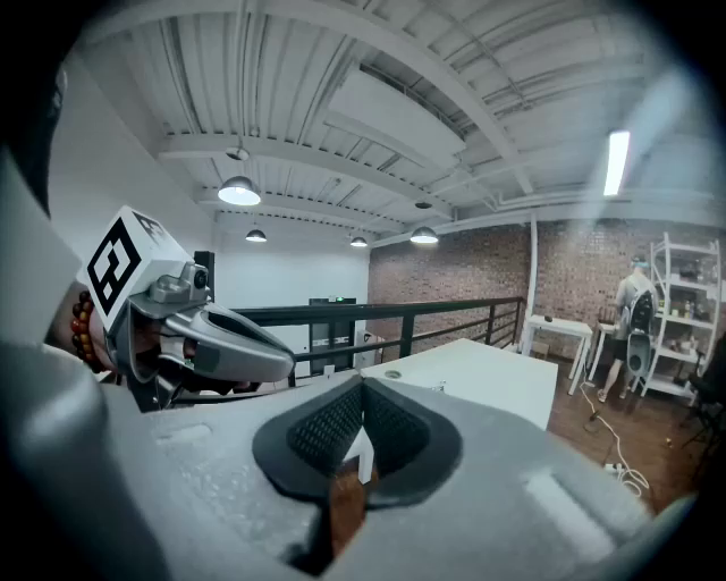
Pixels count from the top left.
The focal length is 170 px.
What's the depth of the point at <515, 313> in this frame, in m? 2.56 meters.
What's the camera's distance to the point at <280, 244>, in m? 5.62 meters.
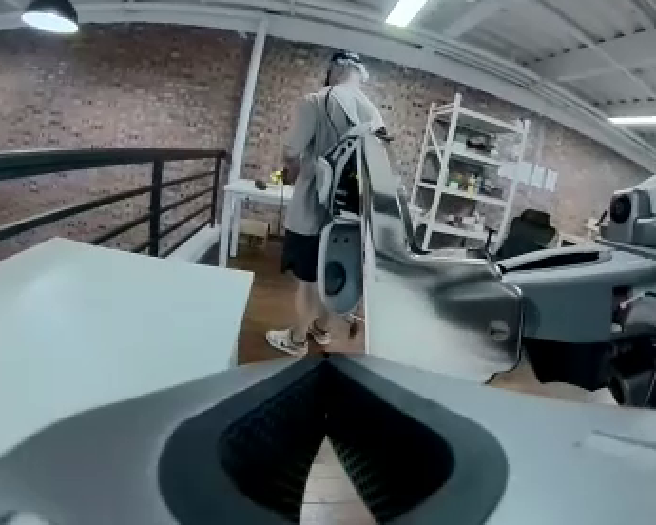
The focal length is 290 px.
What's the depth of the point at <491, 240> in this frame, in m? 3.03 meters.
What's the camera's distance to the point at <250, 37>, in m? 2.57 meters.
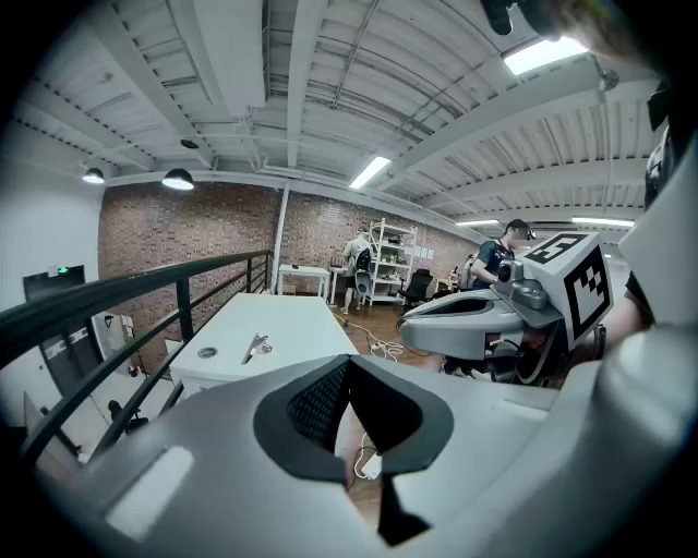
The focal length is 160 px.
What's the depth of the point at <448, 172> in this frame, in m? 2.56 meters.
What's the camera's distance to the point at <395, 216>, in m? 4.25 meters.
